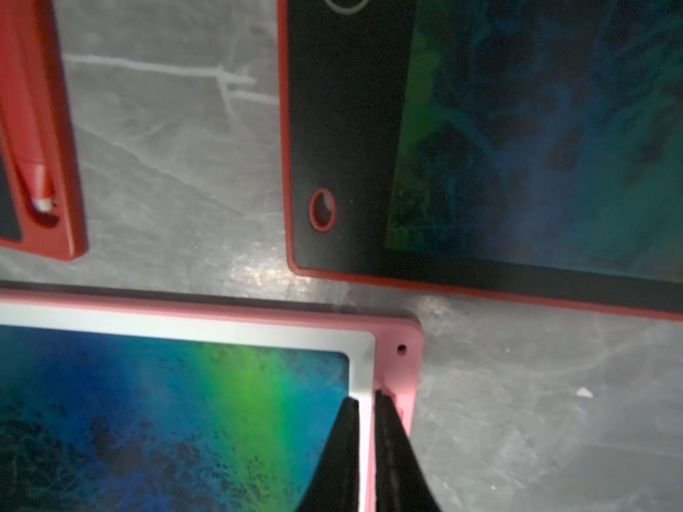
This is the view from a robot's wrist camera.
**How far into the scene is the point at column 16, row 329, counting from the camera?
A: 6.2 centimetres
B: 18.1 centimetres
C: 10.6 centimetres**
C

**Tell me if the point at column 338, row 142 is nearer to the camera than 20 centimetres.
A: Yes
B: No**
A

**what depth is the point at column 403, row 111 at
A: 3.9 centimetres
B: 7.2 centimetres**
B

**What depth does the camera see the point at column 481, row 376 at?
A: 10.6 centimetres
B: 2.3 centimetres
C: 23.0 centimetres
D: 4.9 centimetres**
A

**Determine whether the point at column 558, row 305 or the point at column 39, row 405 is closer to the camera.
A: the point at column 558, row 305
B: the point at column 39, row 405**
A

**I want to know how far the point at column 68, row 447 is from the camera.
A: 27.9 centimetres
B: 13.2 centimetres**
B

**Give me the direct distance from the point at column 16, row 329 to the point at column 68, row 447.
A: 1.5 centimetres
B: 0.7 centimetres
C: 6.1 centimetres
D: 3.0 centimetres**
C

